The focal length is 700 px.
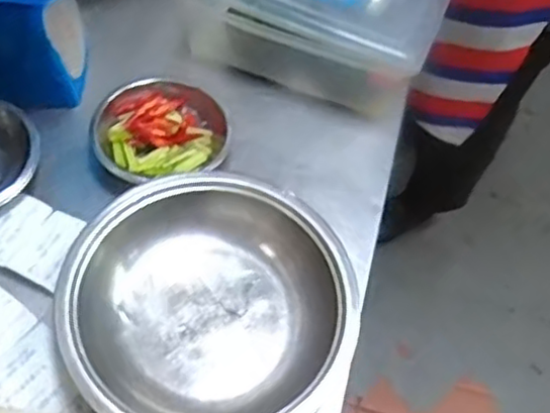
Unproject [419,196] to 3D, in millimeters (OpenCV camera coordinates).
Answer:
(315, -23, 1535)

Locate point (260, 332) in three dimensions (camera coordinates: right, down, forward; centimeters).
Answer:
(-1.4, 12.1, 67.9)

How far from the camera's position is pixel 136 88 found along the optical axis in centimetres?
78.3

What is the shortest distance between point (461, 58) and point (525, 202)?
735 mm

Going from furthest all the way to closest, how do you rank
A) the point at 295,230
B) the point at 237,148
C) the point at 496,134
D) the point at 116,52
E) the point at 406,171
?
the point at 406,171 > the point at 496,134 > the point at 116,52 > the point at 237,148 > the point at 295,230

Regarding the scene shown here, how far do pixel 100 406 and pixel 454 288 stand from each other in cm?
111.4

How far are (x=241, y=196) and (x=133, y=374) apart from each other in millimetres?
191

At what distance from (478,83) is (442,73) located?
0.060 m

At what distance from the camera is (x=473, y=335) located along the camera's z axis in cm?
148.6

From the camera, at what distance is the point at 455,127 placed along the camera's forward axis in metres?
1.165

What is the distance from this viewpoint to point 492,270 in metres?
1.609

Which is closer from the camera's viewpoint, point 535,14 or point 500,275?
point 535,14

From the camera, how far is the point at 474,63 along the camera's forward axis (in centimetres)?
107.8

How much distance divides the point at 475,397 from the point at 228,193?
37.12 inches

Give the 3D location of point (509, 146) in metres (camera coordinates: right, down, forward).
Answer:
(0.580, -0.149, 1.739)

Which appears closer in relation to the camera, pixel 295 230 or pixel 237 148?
pixel 295 230

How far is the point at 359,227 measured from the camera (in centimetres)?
76.0

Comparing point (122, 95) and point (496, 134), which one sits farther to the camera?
point (496, 134)

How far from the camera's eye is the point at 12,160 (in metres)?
0.741

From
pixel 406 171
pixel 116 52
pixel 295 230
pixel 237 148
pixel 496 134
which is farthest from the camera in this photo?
pixel 406 171

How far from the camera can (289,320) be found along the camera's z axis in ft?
2.228

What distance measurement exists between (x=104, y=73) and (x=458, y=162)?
30.20 inches

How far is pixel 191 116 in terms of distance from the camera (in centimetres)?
77.8
